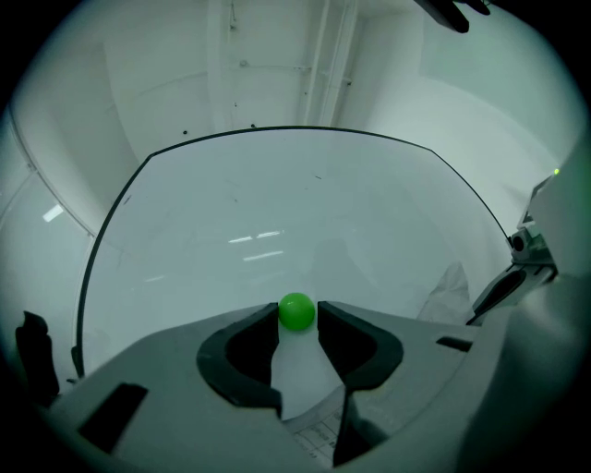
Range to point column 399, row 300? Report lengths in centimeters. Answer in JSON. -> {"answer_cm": 11.4}
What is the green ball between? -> The two black gripper fingertips
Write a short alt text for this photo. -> A wide-angle view from a gripper holding a small green ball in front of a glossy white surface with a dark edge.
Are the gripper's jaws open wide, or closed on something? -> The jaws are closed on something held between their tips.
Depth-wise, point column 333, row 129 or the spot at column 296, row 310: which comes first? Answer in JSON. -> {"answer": "spot at column 296, row 310"}
